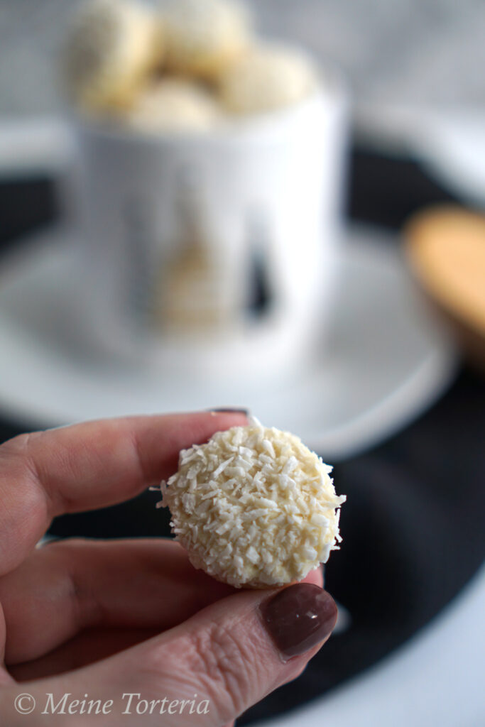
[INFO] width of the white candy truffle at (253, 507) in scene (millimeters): 30
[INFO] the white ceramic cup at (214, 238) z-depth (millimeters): 326
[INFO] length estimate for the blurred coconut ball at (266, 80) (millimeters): 29
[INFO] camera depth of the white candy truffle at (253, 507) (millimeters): 180
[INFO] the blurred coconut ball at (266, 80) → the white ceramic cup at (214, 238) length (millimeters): 49
